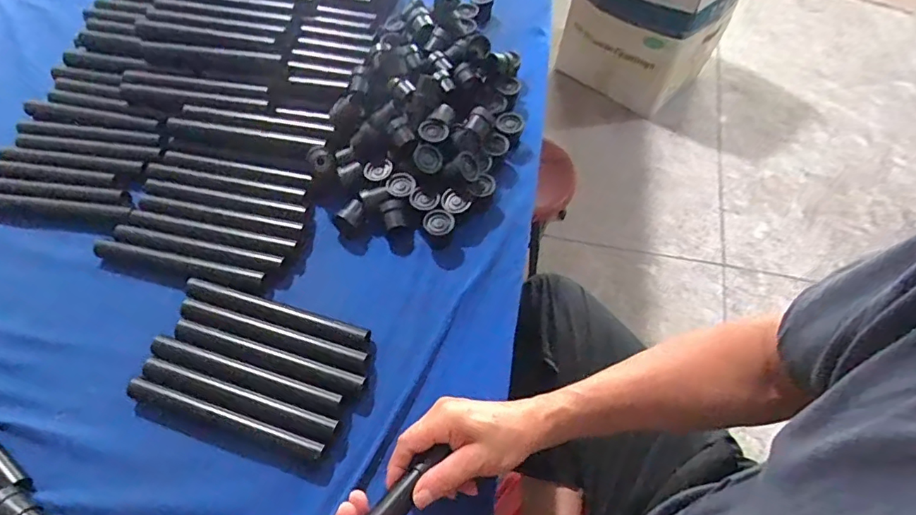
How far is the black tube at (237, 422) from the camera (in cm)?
50.5
